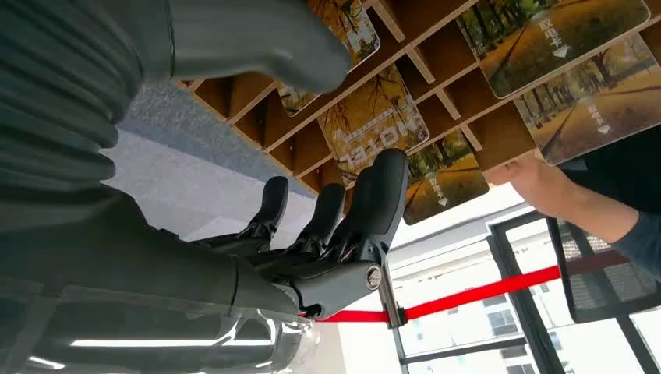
1. Range to the surface at [354, 166]? Roughly is fine.
approx. 166 millimeters
